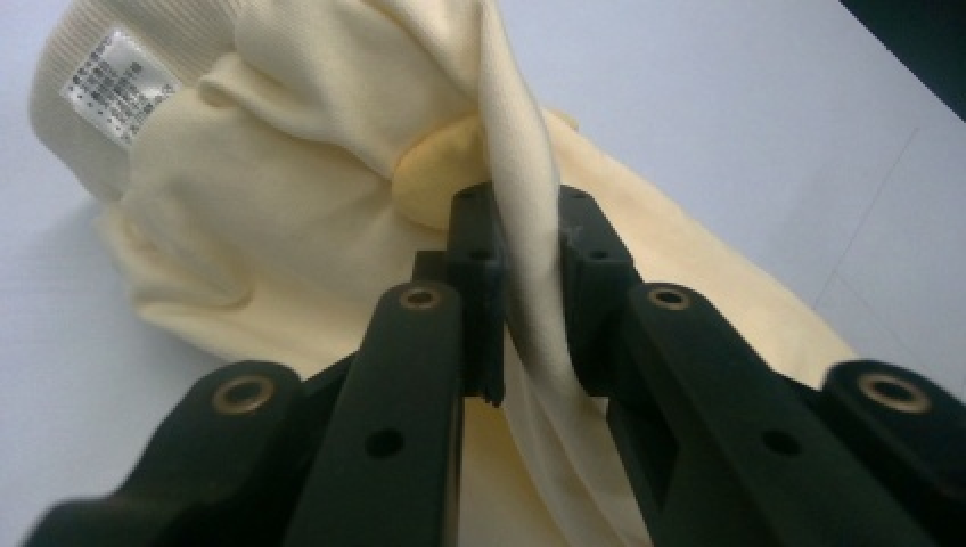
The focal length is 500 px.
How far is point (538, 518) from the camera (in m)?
0.167
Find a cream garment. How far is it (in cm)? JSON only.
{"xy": [283, 172], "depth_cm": 12.2}
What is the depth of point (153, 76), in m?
0.117
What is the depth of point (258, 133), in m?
0.118
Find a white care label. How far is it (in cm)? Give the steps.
Pixel: (117, 85)
Endpoints: (90, 121), (147, 53)
Apparent span = sqrt((147 - 90)^2 + (121 - 53)^2) = 89 px
True span ≈ 2.1 cm
Distance from the camera = focal length * true span / apparent span = 500 * 2.1 / 89 = 11.8 cm
